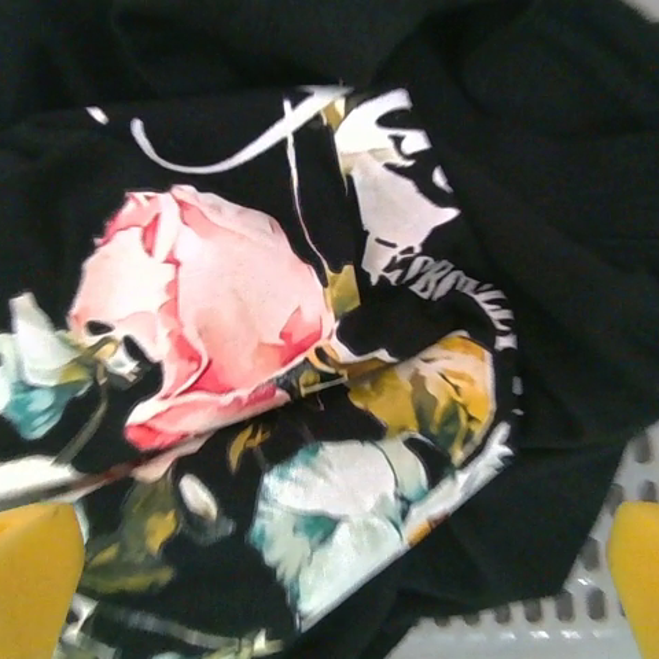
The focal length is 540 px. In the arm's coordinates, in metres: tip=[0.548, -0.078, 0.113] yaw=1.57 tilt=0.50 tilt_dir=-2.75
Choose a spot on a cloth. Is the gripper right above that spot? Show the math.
Cloth: at (581, 140)
Spot straight below the gripper: (360, 496)
Offset right in the image ≈ 0.047 m
Offset up in the image ≈ 0.076 m
Image right, in the arm's axes = (cos(yaw), sin(yaw)) = (cos(1.57), sin(1.57)) = (0.001, 1.000)
Image up, in the arm's axes = (-sin(yaw), cos(yaw)) = (-1.000, 0.001)
Move = offset right * image right + offset up * image up = 0.047 * (0.001, 1.000) + 0.076 * (-1.000, 0.001) = (-0.076, 0.047) m
Goal = tip + move = (0.548, -0.078) + (-0.076, 0.047) = (0.472, -0.031) m
Length of the move = sqrt((-0.076)^2 + 0.047^2) = 0.089 m
Lined up (within 0.02 m)? 0.089 >= 0.02, so no
